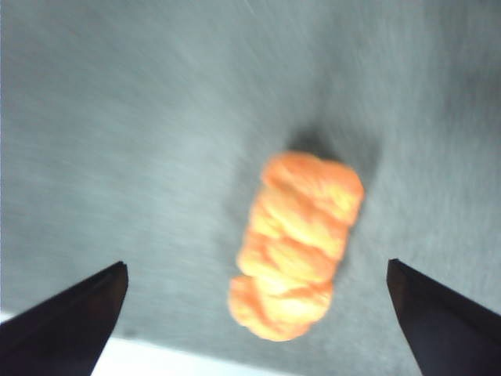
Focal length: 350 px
Q: The bread at pixel x=298, y=244 sits on which side of the fingers, left or right?
1) right
2) left
A: 1) right
Q: Would moving the gripper 6 in in its pointing direction leave it still before the bread at pixel x=298, y=244?
1) No
2) Yes
A: 1) No
